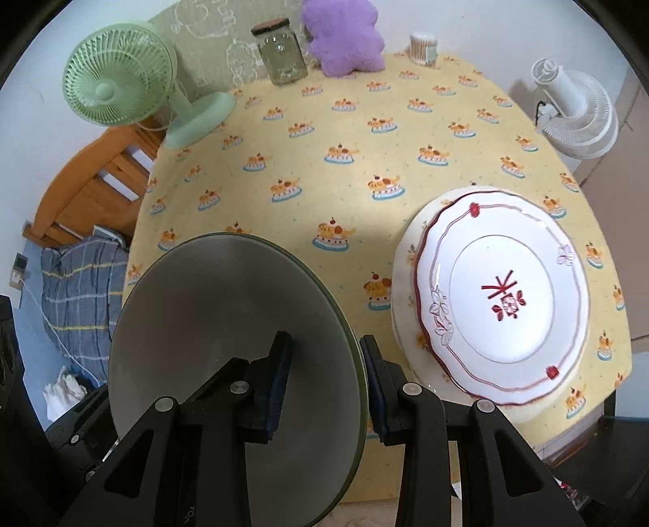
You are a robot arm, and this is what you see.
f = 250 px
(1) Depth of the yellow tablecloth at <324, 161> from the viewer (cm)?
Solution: Roughly 28.5 centimetres.
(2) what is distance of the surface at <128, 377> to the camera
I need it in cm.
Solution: Roughly 9.6 centimetres.
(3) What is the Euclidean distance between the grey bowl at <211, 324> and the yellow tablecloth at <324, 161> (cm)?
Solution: Roughly 23.9 centimetres.
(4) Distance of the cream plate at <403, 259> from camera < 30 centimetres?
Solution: Yep.
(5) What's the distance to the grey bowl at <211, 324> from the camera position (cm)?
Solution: Roughly 12.8 centimetres.
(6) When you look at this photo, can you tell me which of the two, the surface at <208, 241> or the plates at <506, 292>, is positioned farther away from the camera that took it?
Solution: The plates at <506, 292>.
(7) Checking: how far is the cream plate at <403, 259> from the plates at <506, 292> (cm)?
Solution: Roughly 10.1 centimetres.
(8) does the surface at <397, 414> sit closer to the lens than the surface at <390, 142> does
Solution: Yep.
